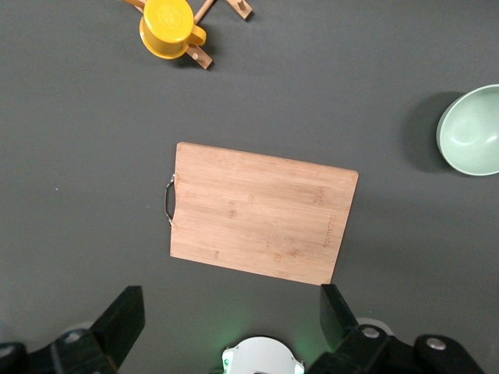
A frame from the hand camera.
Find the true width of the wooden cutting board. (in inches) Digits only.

12.8

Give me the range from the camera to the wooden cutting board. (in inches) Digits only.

22.6

